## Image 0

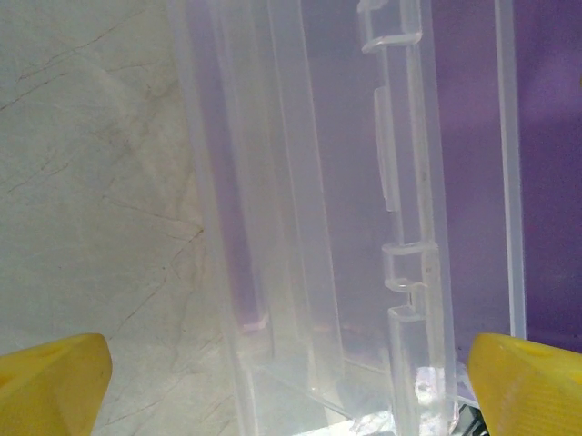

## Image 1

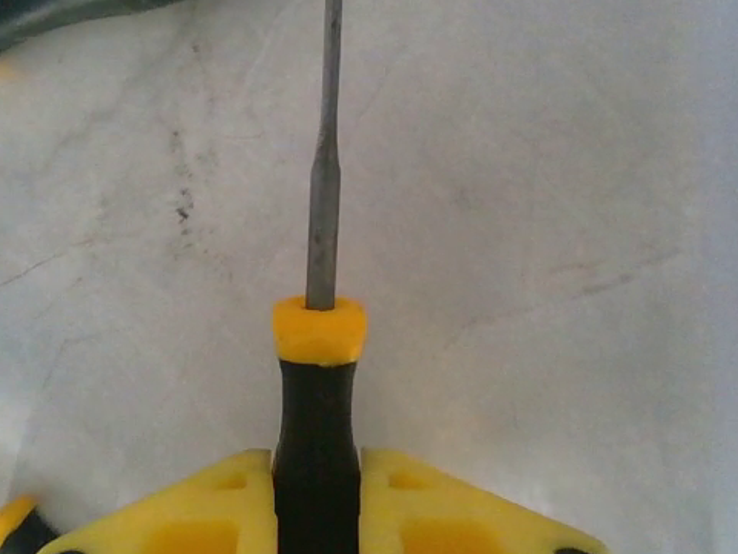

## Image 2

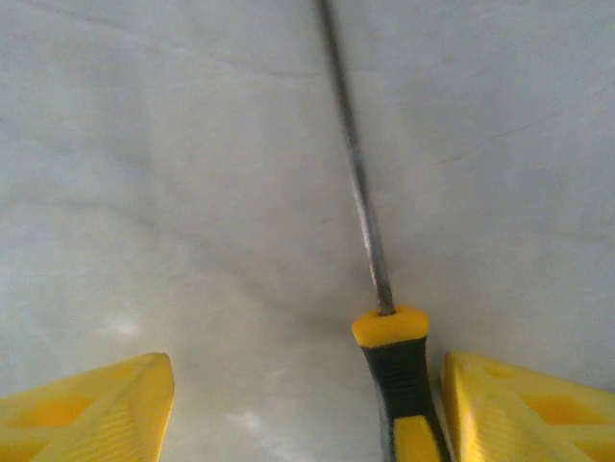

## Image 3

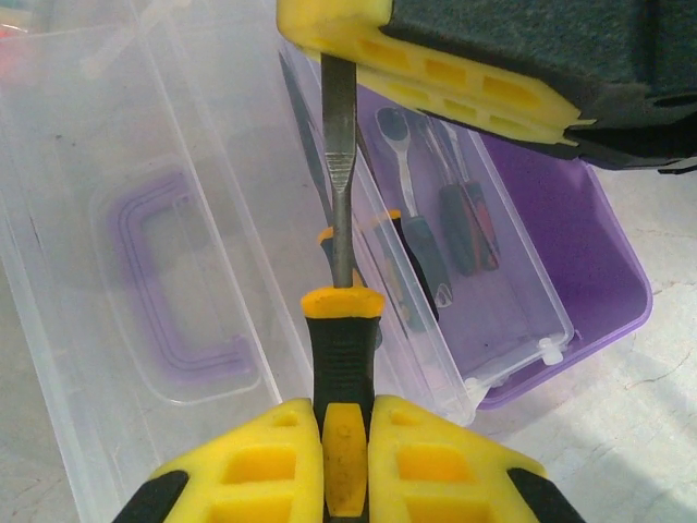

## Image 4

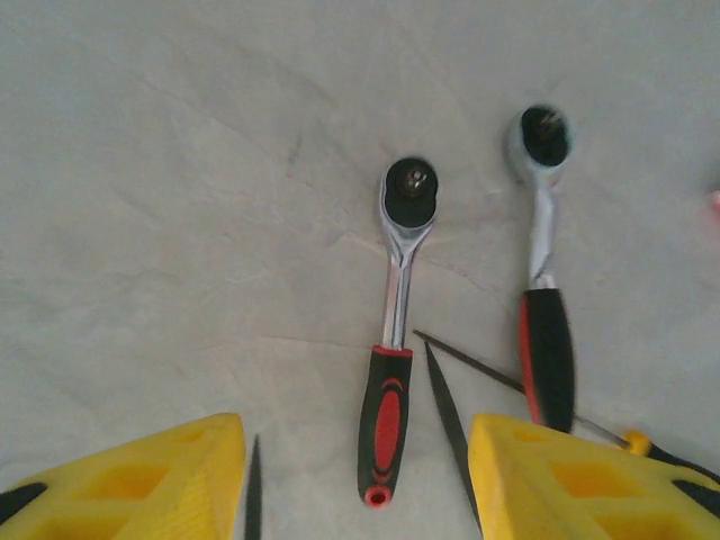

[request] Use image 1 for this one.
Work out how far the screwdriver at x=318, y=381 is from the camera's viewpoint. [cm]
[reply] Its depth is about 7.6 cm.
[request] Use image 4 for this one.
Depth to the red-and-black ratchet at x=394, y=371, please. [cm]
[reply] It's about 18.1 cm away.
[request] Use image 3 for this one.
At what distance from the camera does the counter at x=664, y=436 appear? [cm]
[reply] Close to 32.1 cm.
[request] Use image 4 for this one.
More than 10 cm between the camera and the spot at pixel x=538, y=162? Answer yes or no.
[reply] Yes
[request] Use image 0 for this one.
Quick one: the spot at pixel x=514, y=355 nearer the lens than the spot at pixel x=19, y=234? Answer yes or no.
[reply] Yes
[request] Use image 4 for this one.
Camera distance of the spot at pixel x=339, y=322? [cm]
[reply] It's 19.7 cm away.
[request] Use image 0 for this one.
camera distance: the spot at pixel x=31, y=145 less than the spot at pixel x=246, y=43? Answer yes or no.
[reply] Yes
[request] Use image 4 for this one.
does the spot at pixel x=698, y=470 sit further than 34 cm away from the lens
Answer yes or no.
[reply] No
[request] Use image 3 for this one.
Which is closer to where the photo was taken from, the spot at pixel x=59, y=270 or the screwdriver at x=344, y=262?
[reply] The screwdriver at x=344, y=262 is closer to the camera.
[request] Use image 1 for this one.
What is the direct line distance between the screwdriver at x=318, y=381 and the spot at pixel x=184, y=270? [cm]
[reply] My estimate is 3.6 cm.
